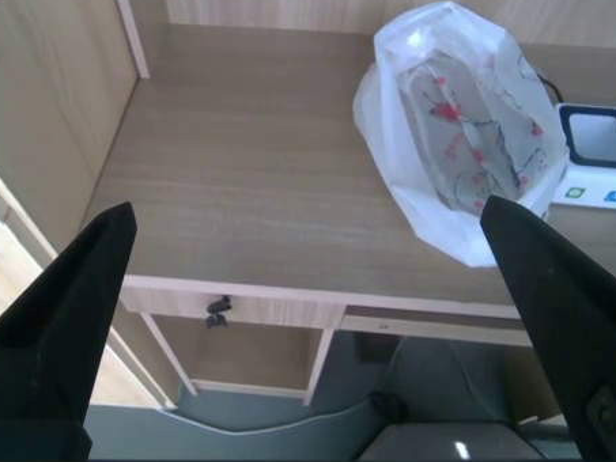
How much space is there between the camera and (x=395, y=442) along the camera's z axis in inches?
39.82

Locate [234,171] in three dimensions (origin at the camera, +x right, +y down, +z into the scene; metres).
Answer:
(-0.091, -0.071, 0.543)

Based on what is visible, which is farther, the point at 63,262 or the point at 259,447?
the point at 259,447

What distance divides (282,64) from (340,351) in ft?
2.360

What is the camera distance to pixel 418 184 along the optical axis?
18.54 inches

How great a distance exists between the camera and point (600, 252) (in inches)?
20.60

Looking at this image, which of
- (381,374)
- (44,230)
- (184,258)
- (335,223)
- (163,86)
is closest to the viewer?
(44,230)

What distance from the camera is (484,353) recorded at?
3.809 feet

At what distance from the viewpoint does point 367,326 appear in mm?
580

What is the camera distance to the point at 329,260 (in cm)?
48.5

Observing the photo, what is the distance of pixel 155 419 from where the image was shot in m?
1.005

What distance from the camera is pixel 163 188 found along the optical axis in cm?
52.0

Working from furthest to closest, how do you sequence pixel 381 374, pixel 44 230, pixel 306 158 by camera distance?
pixel 381 374 → pixel 306 158 → pixel 44 230

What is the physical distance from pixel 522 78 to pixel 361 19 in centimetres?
27.6

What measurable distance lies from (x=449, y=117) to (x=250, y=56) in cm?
29.8

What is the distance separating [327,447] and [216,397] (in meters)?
0.272

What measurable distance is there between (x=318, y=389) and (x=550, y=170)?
795 millimetres

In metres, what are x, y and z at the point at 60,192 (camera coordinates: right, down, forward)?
(-0.249, -0.039, 0.430)

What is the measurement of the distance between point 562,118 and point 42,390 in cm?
59.7

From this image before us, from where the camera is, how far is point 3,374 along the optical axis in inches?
2.81

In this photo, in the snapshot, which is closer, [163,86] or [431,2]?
[163,86]

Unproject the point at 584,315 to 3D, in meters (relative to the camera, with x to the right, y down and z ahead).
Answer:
(0.054, 0.017, 0.095)

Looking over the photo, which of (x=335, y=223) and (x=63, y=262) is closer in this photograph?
(x=63, y=262)
